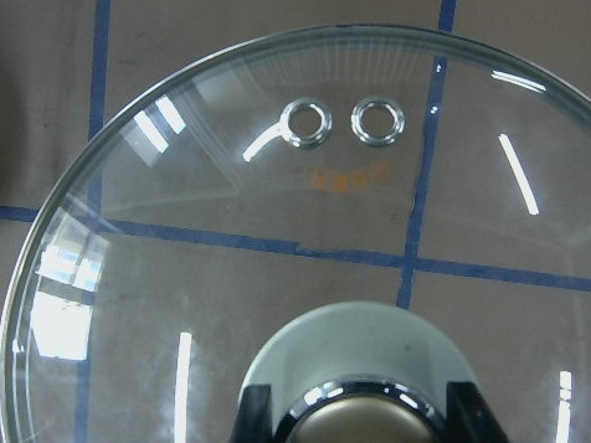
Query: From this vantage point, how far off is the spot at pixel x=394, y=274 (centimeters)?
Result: 39.5 cm.
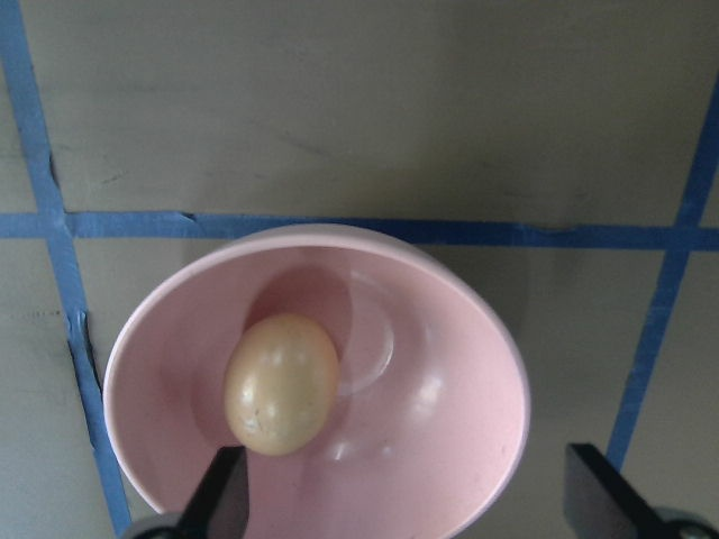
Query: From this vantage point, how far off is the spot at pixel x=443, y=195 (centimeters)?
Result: 19.2 cm.
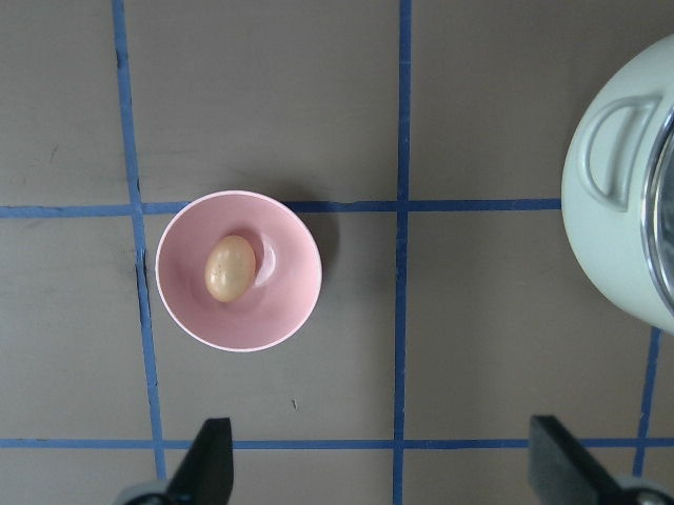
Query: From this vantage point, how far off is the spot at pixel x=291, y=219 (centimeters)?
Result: 39.5 cm.
